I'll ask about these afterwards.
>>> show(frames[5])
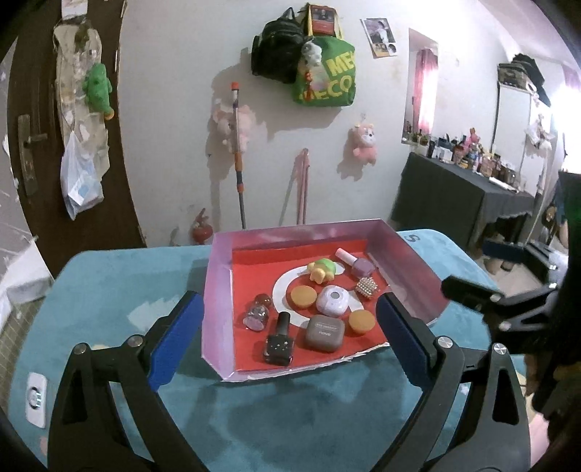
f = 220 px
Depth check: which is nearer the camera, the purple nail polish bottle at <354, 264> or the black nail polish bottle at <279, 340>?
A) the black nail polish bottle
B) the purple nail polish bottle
A)
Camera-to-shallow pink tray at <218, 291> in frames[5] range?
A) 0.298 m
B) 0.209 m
A)
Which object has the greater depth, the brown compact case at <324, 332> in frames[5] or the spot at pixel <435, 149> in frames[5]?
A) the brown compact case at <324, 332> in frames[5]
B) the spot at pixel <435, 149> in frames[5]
B)
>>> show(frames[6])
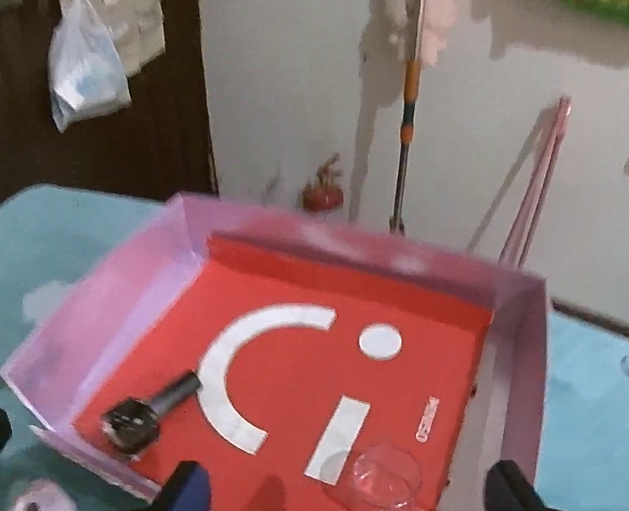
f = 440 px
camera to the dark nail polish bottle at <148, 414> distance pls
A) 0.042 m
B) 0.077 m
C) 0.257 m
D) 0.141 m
C)
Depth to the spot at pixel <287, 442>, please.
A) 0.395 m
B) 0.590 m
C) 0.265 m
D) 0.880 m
C)
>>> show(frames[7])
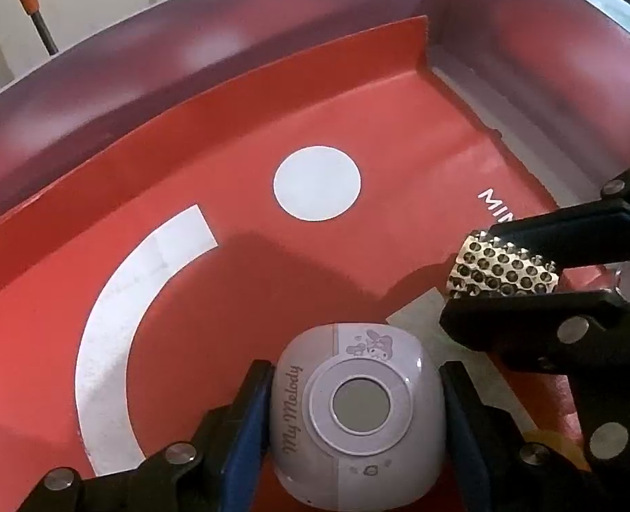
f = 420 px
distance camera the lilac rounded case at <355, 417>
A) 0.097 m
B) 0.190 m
A)
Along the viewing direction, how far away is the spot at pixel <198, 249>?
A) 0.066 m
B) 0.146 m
B)
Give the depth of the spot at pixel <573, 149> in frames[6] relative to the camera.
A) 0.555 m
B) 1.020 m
B)
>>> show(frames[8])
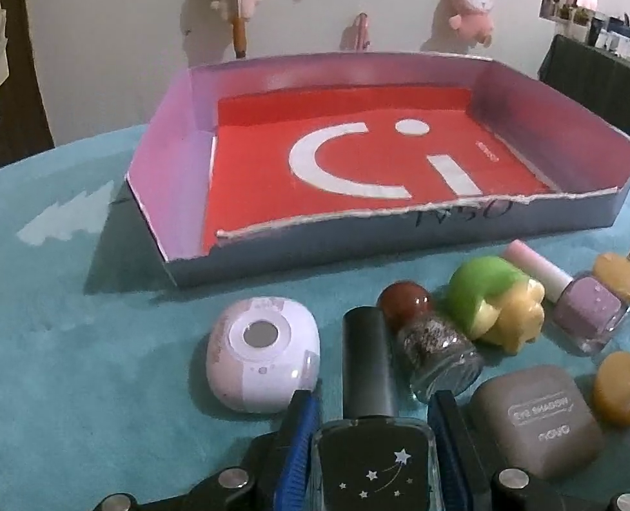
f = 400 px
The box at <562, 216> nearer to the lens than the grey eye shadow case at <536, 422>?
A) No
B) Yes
A)
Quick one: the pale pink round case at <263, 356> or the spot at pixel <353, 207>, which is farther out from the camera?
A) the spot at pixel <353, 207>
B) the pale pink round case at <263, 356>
A)
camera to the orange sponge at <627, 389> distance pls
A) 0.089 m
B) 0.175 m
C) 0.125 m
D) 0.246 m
C)
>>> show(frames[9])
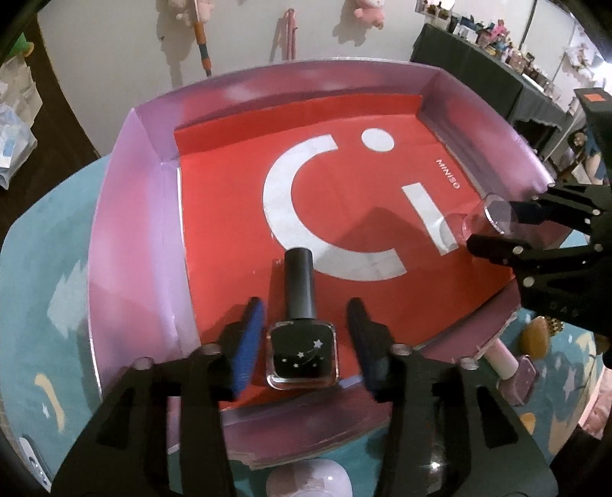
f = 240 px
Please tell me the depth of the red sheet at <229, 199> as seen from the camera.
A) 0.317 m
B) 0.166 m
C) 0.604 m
B)
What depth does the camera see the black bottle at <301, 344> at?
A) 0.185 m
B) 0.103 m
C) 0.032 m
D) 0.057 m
B)
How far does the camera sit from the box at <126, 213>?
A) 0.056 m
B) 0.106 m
B)
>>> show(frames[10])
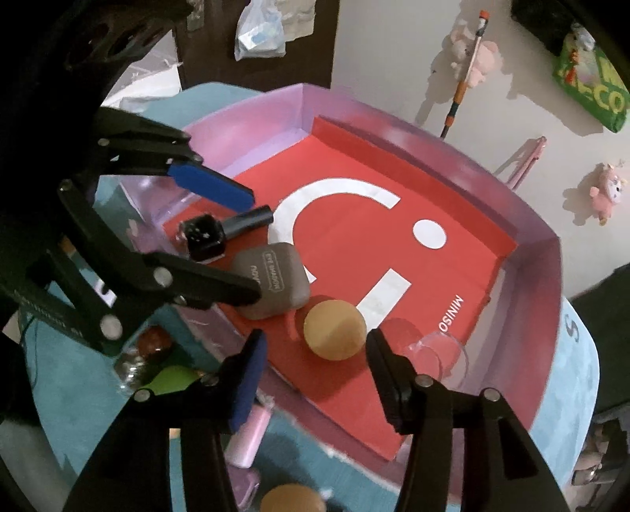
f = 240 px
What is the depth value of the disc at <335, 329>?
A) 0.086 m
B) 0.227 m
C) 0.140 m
C)
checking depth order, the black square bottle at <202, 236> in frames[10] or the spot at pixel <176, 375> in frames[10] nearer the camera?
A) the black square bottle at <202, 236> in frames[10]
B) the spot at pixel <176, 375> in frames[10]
B)
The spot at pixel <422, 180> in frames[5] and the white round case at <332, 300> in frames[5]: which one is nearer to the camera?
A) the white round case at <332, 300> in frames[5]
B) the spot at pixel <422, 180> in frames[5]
A)
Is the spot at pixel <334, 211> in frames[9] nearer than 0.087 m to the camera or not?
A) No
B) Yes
A)
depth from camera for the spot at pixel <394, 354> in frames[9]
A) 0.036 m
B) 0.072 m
B)
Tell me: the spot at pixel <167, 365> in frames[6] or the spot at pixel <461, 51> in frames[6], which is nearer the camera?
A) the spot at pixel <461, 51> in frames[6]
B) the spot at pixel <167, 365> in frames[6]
B)
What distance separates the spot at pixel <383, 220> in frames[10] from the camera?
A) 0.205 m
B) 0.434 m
A)
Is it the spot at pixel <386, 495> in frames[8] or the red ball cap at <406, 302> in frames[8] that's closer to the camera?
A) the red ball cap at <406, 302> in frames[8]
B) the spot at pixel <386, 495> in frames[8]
B)
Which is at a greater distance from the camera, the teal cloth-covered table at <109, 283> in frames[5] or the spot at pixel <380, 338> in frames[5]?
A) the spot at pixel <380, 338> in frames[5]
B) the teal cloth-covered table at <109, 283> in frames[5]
B)
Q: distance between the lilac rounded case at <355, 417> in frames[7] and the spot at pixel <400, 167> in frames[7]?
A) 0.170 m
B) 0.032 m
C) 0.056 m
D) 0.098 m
D)
